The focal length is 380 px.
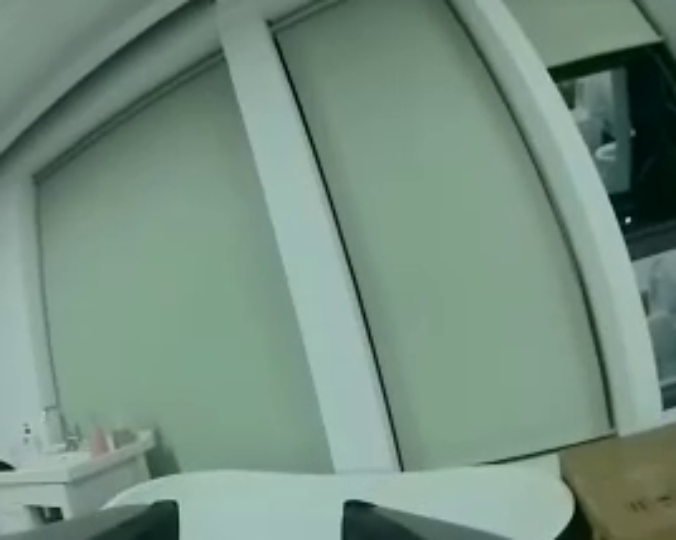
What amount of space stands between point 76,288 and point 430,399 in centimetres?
184.9

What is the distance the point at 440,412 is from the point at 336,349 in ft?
1.46

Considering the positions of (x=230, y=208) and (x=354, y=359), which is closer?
(x=354, y=359)

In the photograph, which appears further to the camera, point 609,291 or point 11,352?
point 11,352

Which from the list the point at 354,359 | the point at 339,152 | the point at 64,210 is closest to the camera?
the point at 354,359

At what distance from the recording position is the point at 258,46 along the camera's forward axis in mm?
1581

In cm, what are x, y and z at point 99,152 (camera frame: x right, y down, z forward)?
(-133.4, -71.1, 187.8)

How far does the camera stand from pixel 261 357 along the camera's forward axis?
4.920ft

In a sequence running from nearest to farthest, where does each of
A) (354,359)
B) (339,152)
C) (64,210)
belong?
1. (354,359)
2. (339,152)
3. (64,210)

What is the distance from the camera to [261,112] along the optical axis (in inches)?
60.03

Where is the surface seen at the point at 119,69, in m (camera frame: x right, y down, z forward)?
(-1.105, -1.105, 1.702)

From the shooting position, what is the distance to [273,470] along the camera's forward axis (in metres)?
1.41

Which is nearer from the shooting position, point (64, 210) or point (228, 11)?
point (228, 11)

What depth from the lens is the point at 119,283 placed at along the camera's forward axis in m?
1.70

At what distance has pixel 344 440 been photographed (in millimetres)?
1269

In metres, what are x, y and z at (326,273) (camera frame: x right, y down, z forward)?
(-0.039, 0.013, 1.373)

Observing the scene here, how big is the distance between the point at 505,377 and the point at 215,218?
133.9 cm

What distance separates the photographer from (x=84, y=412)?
5.366 ft

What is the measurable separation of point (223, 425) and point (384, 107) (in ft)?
4.92

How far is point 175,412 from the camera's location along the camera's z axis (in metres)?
1.53

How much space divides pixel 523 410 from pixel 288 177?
121.3 cm

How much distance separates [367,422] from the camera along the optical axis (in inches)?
49.78

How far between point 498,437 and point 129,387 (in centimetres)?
162.5
